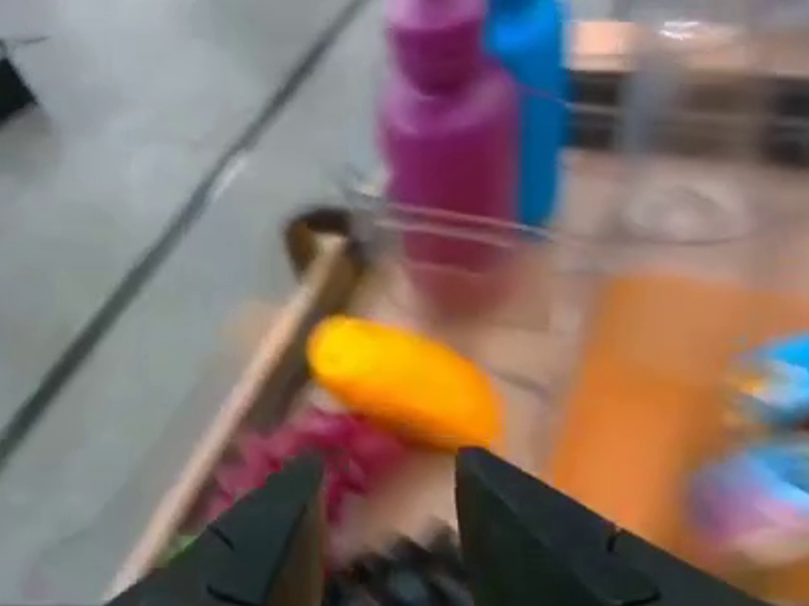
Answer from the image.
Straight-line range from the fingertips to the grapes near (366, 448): 23.6 cm.
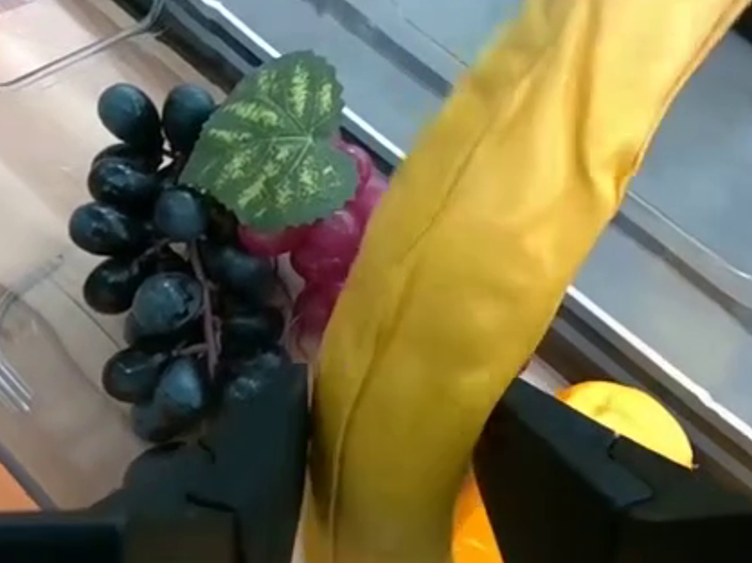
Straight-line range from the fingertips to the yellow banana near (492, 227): 4.3 cm.
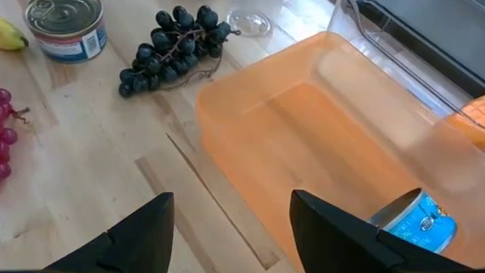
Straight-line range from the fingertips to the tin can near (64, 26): 33.0 cm.
